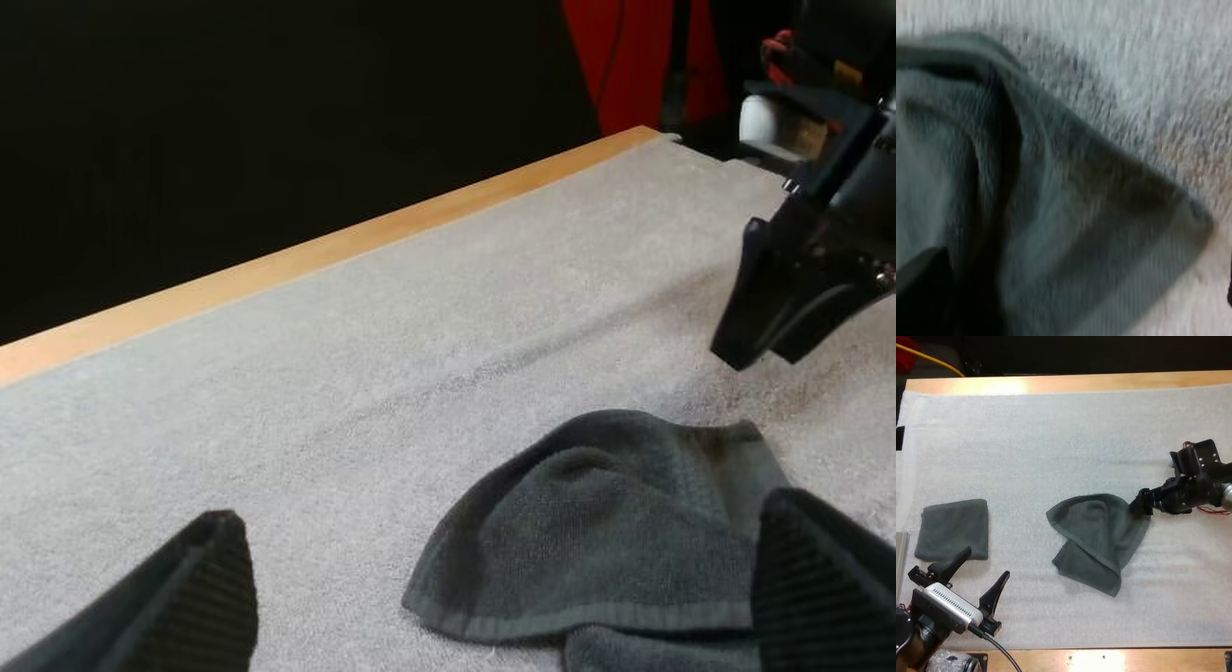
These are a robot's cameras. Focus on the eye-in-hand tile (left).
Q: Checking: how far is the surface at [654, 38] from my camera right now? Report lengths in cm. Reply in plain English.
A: Along the camera's viewing axis, the surface at [654, 38] is 160.4 cm out.
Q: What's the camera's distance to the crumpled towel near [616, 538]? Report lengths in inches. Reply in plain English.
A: The camera is separated from the crumpled towel near [616, 538] by 17.1 in.
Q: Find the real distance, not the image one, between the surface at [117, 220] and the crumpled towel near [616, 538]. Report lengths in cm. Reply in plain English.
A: The straight-line distance between the surface at [117, 220] and the crumpled towel near [616, 538] is 93.6 cm.
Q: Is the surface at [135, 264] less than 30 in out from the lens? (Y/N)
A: N
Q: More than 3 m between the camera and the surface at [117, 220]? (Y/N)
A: N
